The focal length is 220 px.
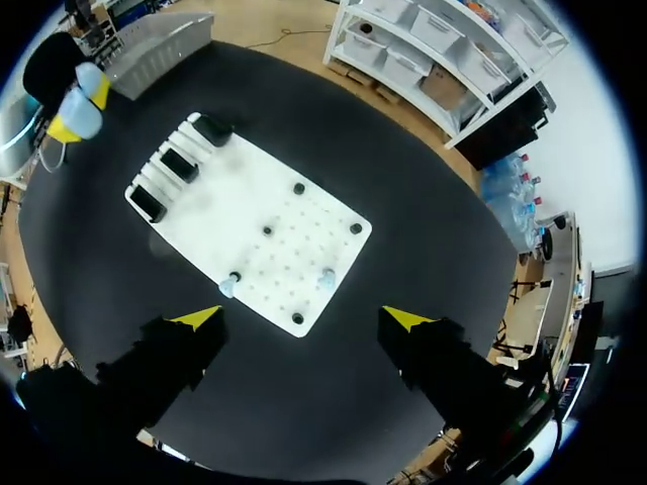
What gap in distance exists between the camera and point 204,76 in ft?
0.851

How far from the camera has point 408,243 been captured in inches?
10.50

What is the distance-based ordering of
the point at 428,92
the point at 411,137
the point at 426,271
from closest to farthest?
the point at 426,271 < the point at 411,137 < the point at 428,92

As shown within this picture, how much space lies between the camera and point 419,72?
0.923 meters

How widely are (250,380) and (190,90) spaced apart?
1.429ft

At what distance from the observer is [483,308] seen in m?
0.280

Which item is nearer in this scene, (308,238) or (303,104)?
(308,238)

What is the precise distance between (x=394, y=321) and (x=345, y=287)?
0.157m

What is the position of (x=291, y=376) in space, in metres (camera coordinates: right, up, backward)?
(-0.023, -0.168, -0.215)

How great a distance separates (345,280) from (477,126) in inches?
59.35

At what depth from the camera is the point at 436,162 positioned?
302 millimetres

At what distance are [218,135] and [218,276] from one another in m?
0.161

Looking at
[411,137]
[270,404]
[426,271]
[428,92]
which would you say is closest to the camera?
[270,404]

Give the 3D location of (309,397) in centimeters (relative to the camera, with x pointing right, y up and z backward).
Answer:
(-0.1, -20.4, -21.3)

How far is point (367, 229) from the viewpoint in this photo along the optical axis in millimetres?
254

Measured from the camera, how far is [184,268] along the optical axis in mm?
214

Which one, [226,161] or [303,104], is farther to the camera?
[303,104]

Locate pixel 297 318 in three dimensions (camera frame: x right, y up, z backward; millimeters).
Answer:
(-14, -90, -219)

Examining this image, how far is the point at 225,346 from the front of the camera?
0.208 m

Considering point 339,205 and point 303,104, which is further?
point 303,104

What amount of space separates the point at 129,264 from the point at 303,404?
286mm

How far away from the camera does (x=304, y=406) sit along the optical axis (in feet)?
0.686

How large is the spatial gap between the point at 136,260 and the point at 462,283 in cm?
47.1
